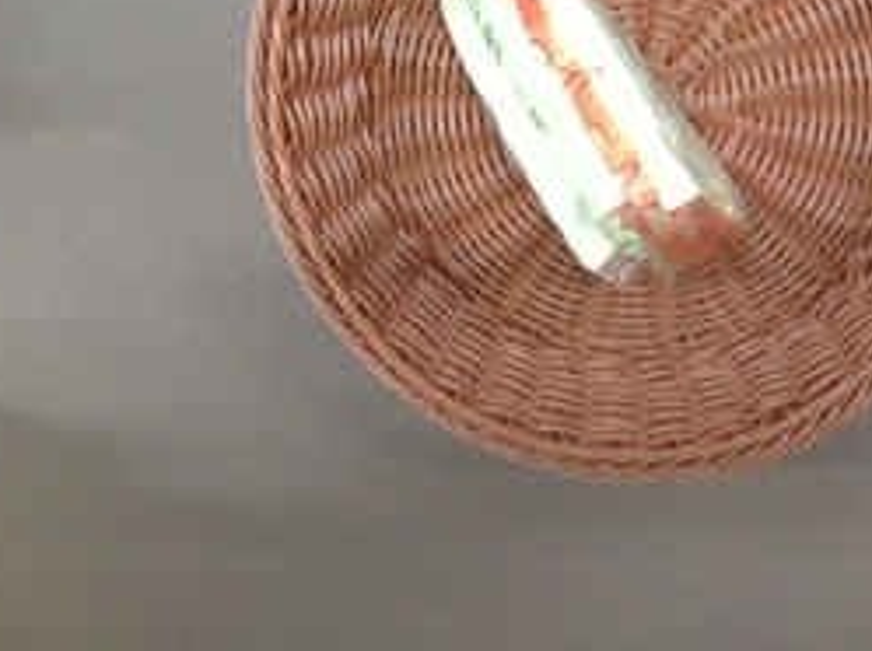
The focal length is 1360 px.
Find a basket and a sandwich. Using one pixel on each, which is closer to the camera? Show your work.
Basket: pixel (866, 288), depth ≈ 55.7 cm
Sandwich: pixel (590, 110), depth ≈ 46.1 cm
Depths: 46.1 < 55.7
Closer to the camera: sandwich
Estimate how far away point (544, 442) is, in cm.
55.5
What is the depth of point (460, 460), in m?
0.615
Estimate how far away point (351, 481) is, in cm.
62.0
